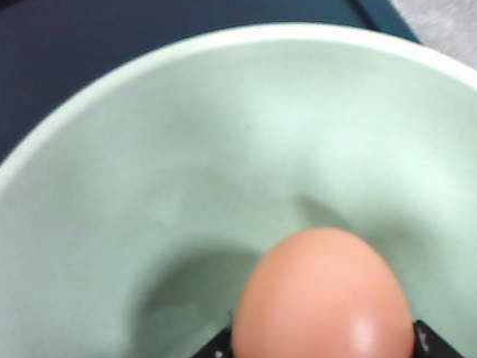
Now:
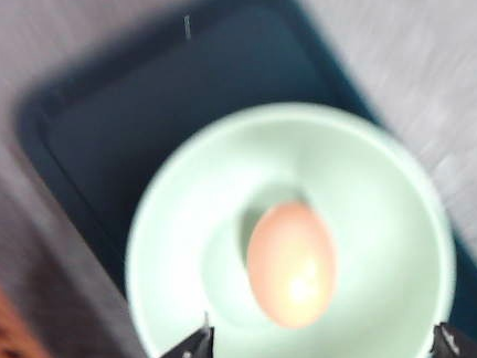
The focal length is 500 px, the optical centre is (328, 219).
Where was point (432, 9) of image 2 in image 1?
out of view
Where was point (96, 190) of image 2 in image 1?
out of view
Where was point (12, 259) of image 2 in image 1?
out of view
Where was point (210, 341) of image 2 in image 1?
on the gripper
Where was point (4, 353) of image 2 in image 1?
out of view
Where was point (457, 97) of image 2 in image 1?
out of view
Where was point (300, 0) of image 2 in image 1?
out of view
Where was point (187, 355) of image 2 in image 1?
on the gripper
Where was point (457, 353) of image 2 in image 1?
on the gripper
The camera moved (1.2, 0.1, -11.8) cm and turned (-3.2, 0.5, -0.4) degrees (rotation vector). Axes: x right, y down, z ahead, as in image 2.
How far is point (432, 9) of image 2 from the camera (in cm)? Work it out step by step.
Same point in image 1: out of view, so can't triangulate
Depth ≈ 30.3 cm
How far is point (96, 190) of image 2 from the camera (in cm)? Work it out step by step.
Same point in image 1: out of view, so can't triangulate
Depth ≈ 25.9 cm
